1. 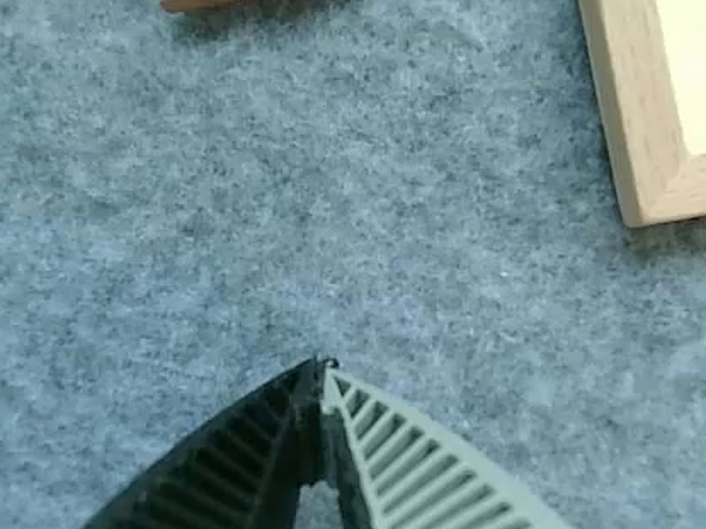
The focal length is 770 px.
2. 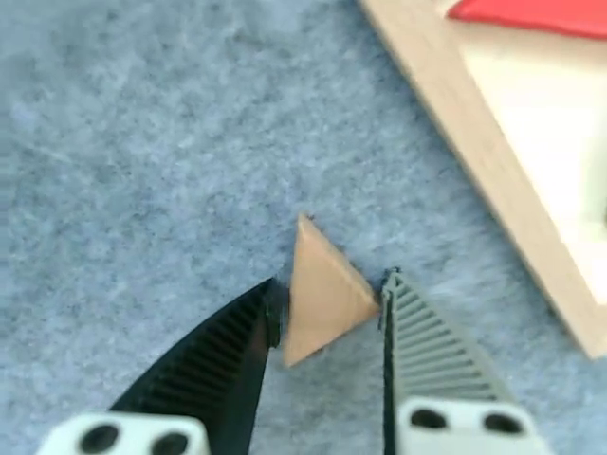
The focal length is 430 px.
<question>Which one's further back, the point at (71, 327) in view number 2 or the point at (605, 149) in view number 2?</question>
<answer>the point at (71, 327) in view number 2</answer>
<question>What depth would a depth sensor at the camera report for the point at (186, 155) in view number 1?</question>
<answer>~13.4cm</answer>
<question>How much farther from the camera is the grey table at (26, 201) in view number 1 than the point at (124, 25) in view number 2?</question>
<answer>4.8cm</answer>
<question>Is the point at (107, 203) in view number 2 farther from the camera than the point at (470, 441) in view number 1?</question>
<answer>no</answer>
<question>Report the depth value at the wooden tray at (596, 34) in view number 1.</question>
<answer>~12.9cm</answer>
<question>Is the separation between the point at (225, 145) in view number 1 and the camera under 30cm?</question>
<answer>yes</answer>
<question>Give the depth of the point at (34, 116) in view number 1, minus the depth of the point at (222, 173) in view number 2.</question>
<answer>3.2cm</answer>
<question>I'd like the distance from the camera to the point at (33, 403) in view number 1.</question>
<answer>~13.3cm</answer>
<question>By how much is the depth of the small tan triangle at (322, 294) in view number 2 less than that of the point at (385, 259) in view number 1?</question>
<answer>2.1cm</answer>
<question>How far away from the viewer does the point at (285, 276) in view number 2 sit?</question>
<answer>~11.8cm</answer>
